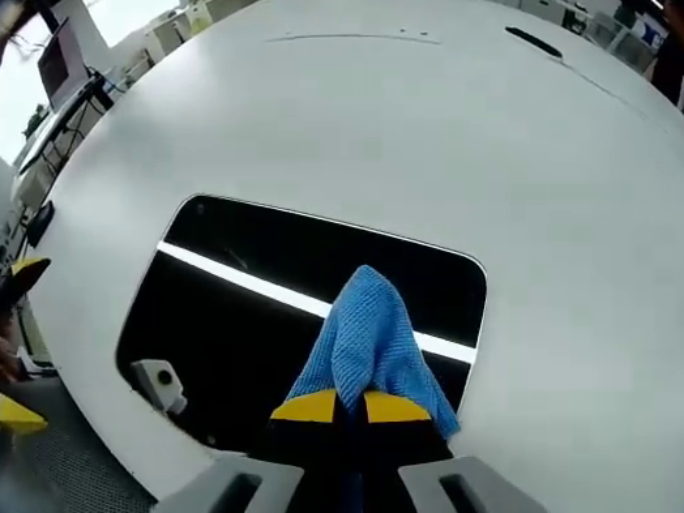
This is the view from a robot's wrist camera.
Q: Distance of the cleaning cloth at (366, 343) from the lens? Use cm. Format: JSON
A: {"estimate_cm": 10.1}
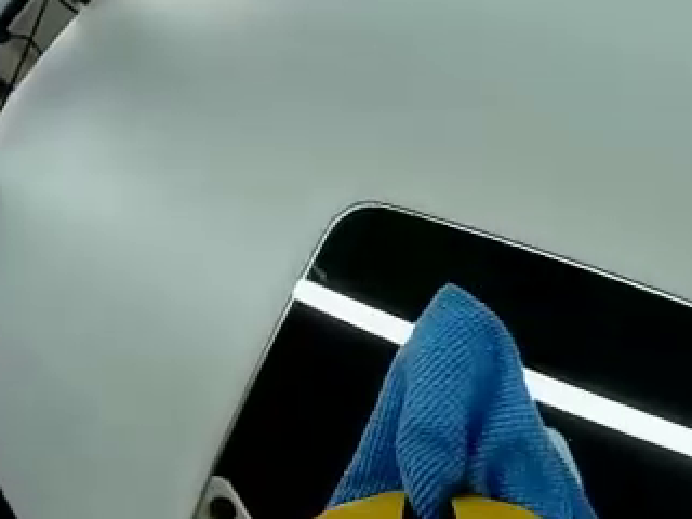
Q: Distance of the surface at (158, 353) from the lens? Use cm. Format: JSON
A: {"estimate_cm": 19.1}
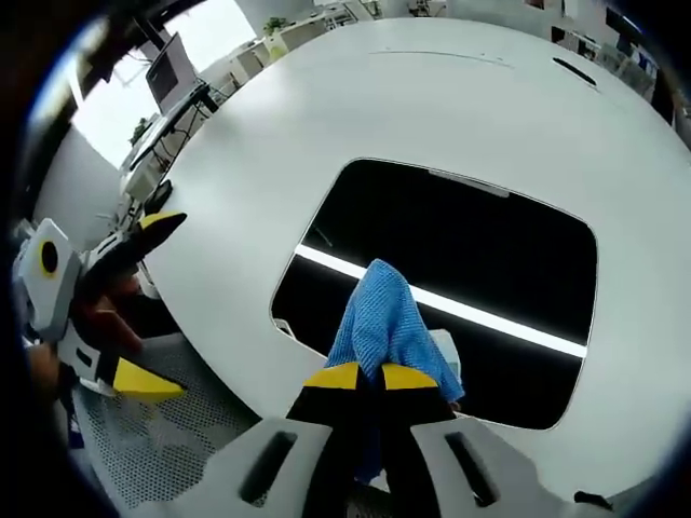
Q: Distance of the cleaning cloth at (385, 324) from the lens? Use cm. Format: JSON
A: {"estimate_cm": 10.5}
